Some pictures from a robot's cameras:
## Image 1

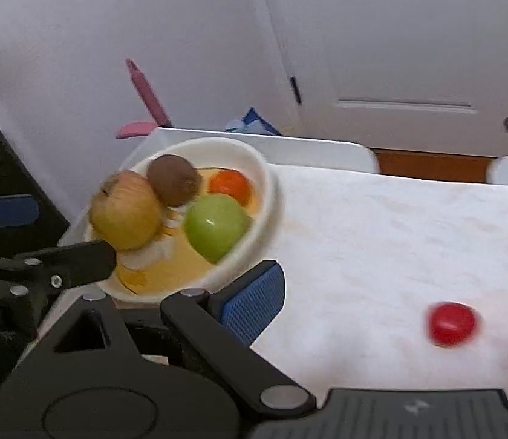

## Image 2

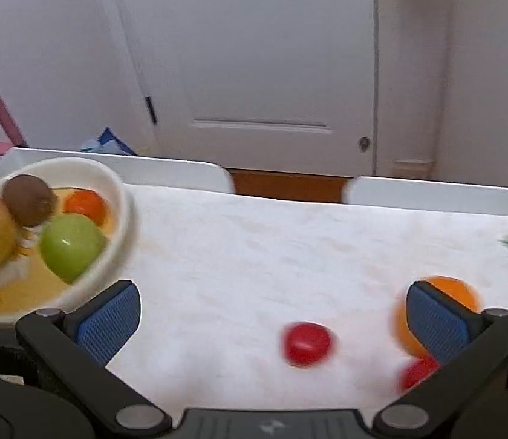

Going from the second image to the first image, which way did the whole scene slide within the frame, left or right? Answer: Right.
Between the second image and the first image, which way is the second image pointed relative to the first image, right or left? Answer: Right.
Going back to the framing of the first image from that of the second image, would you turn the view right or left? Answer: Left.
